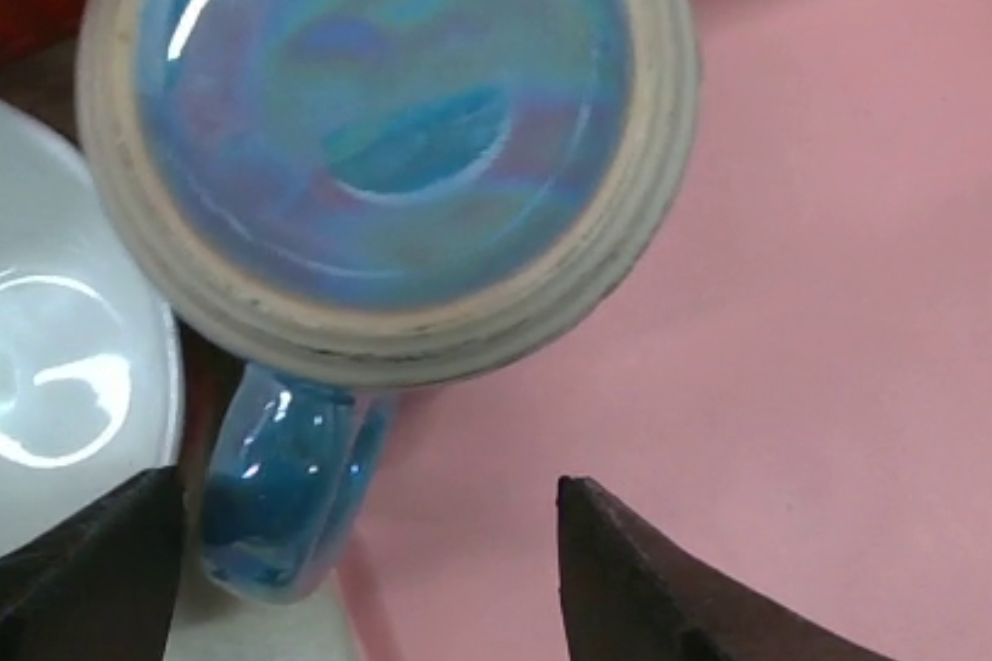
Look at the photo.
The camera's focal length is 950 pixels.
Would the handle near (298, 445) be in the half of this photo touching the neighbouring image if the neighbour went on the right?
No.

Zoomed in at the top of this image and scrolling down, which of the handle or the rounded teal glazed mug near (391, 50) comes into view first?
The rounded teal glazed mug.

